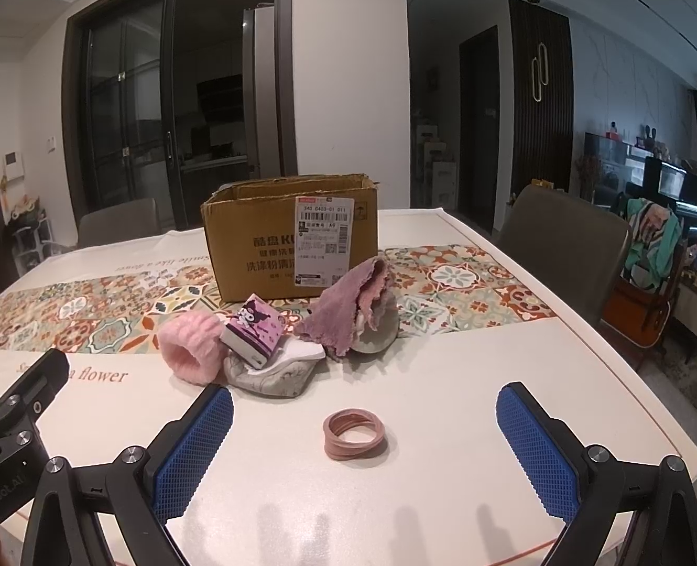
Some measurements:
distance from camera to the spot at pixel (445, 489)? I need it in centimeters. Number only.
19.2
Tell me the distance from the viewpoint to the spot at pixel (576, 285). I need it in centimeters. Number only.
43.8
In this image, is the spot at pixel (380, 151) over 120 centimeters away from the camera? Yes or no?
Yes.
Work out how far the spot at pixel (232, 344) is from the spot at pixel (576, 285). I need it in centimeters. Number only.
51.2
